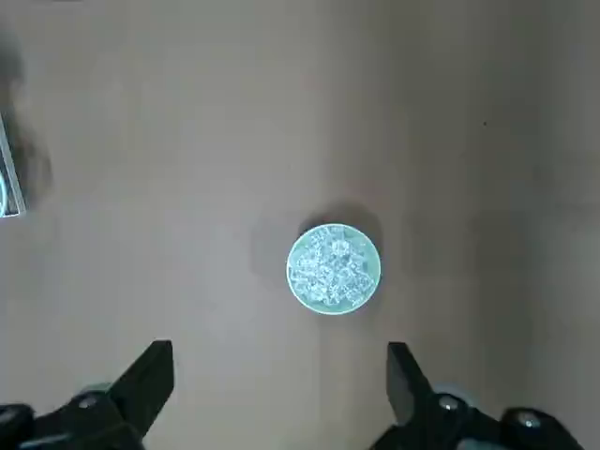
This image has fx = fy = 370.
1. Along the gripper's axis, how far is the dish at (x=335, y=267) ahead of the jaws?
37.5 centimetres
2. How should I move, left or right, to get my gripper in line with the dish?
right
